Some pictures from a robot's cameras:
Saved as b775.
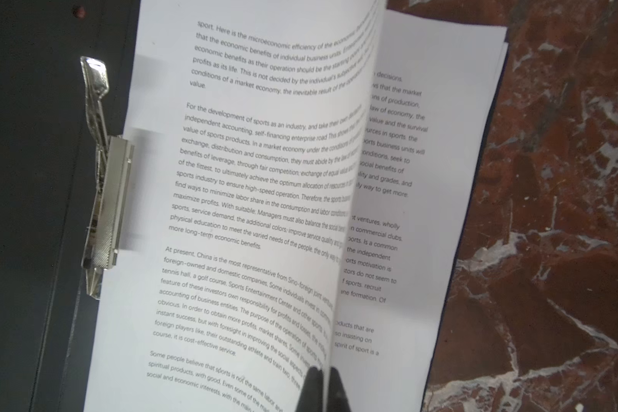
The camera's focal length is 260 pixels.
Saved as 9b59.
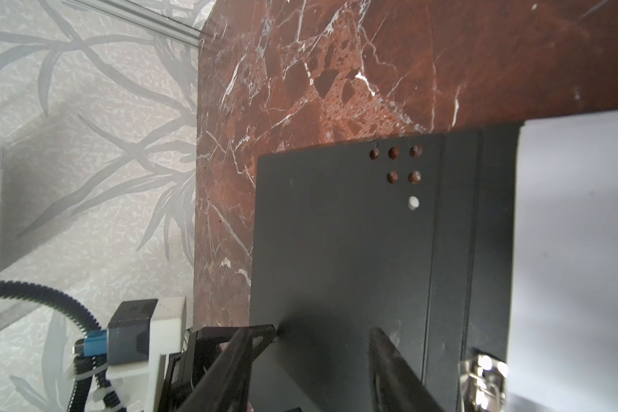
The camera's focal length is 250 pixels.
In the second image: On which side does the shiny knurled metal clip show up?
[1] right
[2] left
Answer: [1]
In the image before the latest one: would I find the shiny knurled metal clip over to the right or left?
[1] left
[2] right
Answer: [1]
